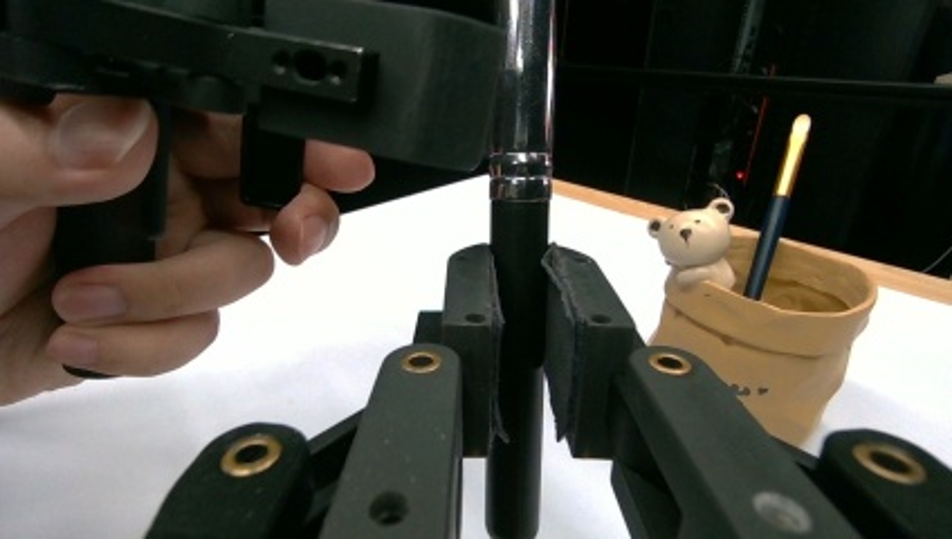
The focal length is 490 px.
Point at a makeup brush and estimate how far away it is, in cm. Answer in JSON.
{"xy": [771, 230], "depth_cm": 22.7}
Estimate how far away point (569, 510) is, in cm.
19.5
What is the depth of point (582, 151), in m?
1.499
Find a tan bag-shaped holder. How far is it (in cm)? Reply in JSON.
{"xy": [775, 342], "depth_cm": 18.6}
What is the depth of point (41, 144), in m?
0.092
